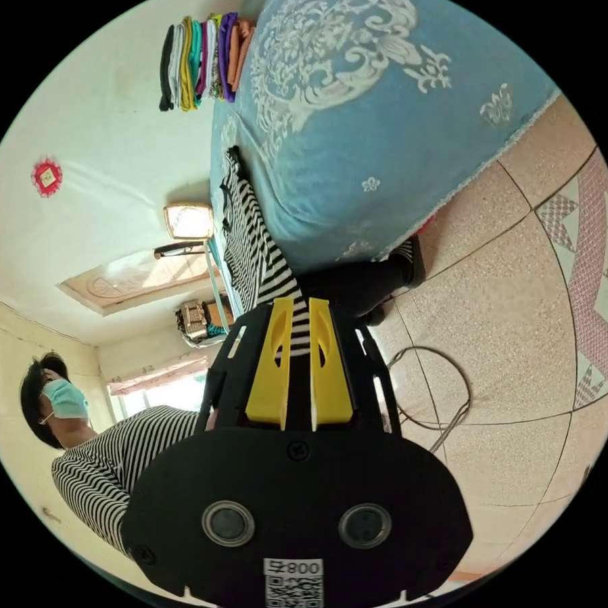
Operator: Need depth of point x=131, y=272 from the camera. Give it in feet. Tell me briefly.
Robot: Roughly 5.3 feet from the viewpoint.
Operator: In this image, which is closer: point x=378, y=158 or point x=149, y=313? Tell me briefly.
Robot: Should be point x=378, y=158.
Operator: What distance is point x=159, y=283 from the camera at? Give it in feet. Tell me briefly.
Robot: Looks like 7.0 feet.
